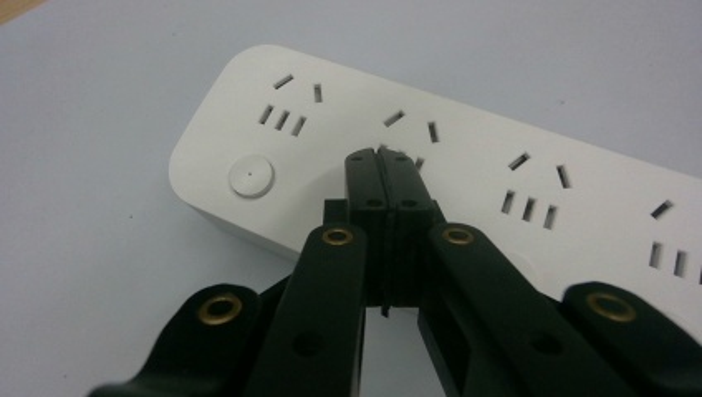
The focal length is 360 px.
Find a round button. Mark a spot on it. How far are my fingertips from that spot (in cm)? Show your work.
Where the fingertips would meet: pixel (383, 205), depth: about 11.2 cm
Round button: pixel (252, 169), depth: about 11.6 cm
Ahead = object depth - fingertip depth = 11.6 - 11.2 = 0.4 cm
Right of the fingertips: about -4.2 cm
Down from the fingertips: about -1.1 cm
Straight-line distance = sqrt(ahead^2 + right^2 + down^2) = sqrt(0.4^2 + (-4.2)^2 + (-1.1)^2) = 4.4 cm
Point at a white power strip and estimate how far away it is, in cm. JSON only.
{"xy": [588, 214], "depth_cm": 10.6}
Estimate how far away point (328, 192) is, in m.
0.11
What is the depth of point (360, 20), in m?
0.18
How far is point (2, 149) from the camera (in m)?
0.17
